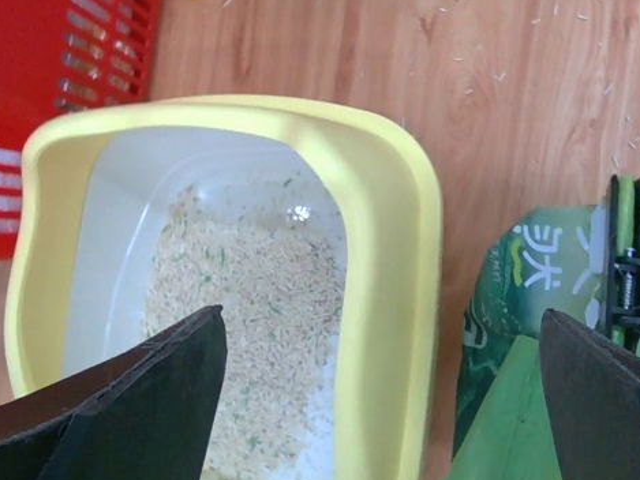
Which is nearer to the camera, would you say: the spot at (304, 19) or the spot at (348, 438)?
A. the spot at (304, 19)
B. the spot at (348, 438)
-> B
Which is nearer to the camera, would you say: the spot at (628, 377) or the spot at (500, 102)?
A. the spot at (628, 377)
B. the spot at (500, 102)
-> A
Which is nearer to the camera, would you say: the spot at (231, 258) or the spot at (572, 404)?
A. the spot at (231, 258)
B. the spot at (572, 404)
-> B
